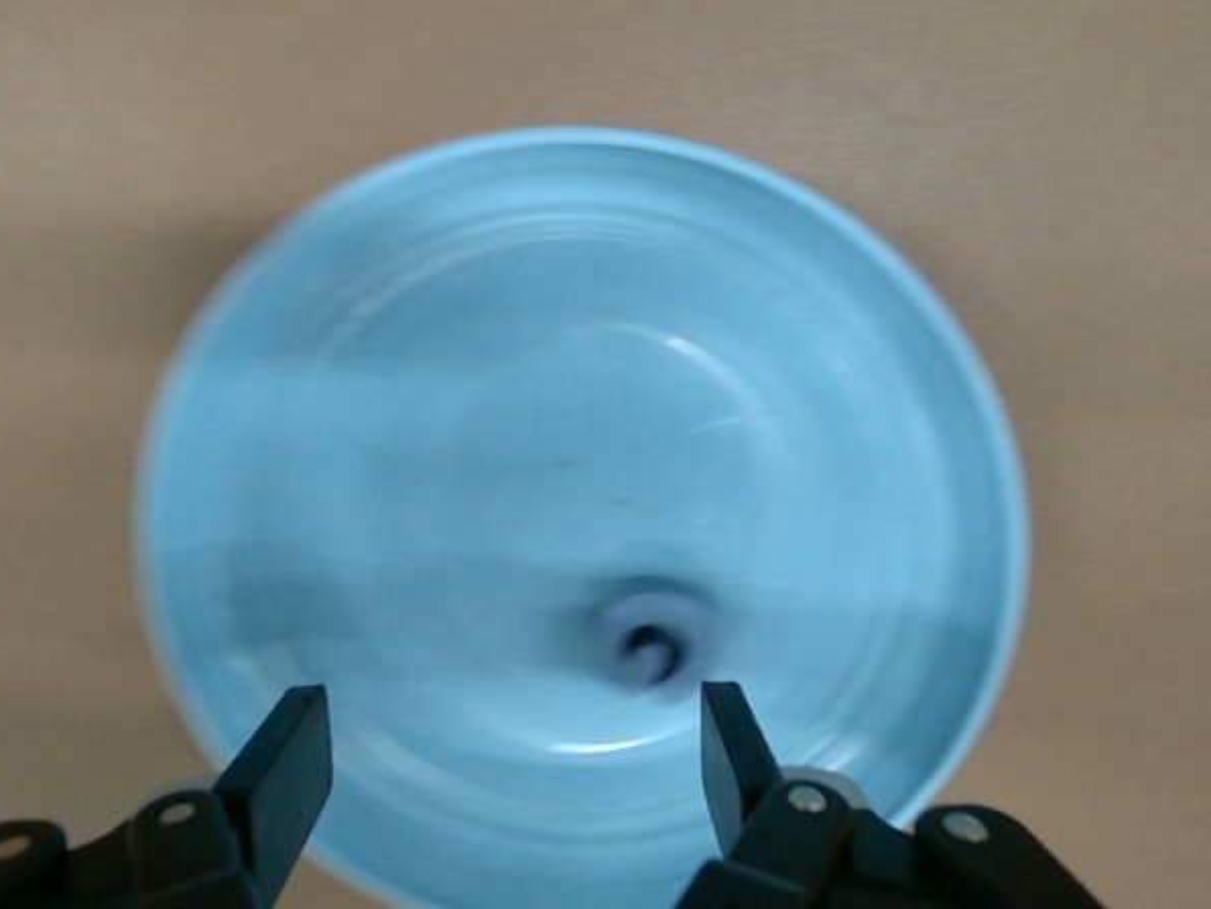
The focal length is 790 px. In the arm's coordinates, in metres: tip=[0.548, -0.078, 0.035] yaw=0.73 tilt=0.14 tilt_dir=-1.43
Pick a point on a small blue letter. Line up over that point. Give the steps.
Small blue letter: pixel (647, 643)
Going straight down, the gripper lands at: (533, 623)
Error right in the picture ≈ 0.029 m
Error up in the picture ≈ -0.002 m
Picture right, in the arm's axes = (cos(yaw), sin(yaw)) = (cos(0.73), sin(0.73)) = (0.745, 0.667)
Picture up, in the arm's axes = (-sin(yaw), cos(yaw)) = (-0.667, 0.745)
Move = error right × picture right + error up × picture up = 0.029 × (0.745, 0.667) + (-0.002) × (-0.667, 0.745) = (0.023, 0.018) m
New position = tip + move = (0.548, -0.078) + (0.023, 0.018) = (0.571, -0.060) m
Distance to move = √(0.023² + 0.018²) = 0.029 m
Lined up before the move (within 0.02 m)? 0.029 ≥ 0.02, so no
